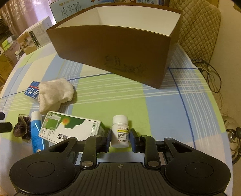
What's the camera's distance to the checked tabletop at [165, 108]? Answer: The camera is 196 mm from the checked tabletop at [165, 108].
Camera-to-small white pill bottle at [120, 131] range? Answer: Roughly 137 mm.
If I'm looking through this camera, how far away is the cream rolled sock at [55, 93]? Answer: 195 mm or so.
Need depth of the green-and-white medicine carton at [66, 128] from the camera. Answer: 164 mm from the camera.
